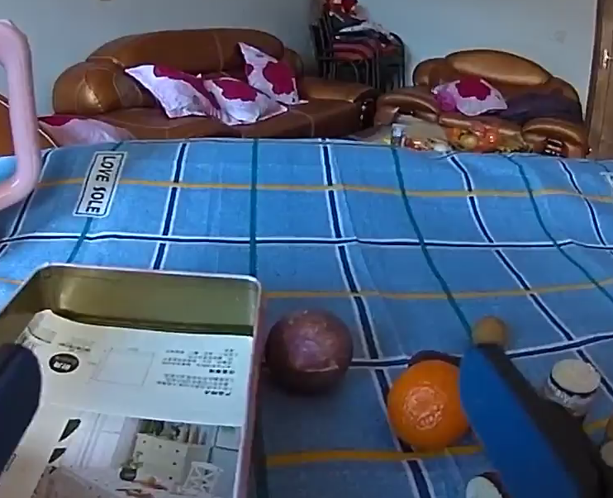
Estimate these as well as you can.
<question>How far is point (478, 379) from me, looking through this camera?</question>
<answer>around 0.10 metres</answer>
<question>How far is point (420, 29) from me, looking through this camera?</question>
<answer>around 4.07 metres</answer>
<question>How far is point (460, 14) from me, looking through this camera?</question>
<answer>around 3.88 metres</answer>
